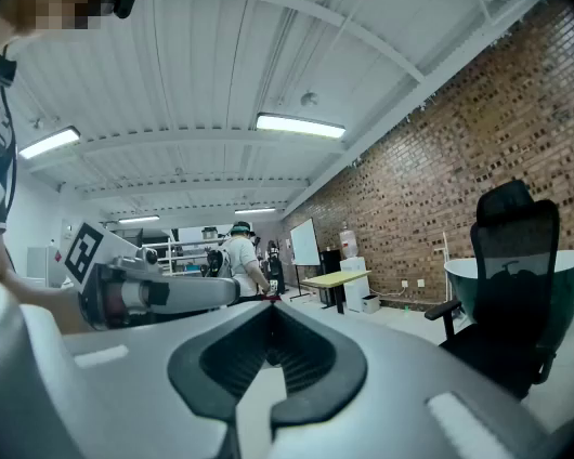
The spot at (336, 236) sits 3.22 metres from the camera.
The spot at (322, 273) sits 2.88 metres from the camera.
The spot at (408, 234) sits 1.86 metres from the camera.
